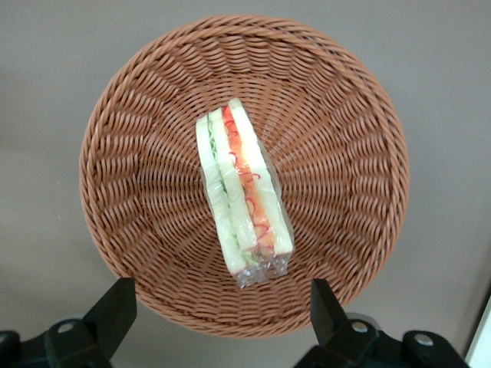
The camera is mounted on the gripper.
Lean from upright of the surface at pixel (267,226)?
53°
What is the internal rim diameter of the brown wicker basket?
27 centimetres
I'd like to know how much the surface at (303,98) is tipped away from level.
9°
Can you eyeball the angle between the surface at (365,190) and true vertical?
28°
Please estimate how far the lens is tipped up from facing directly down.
11°
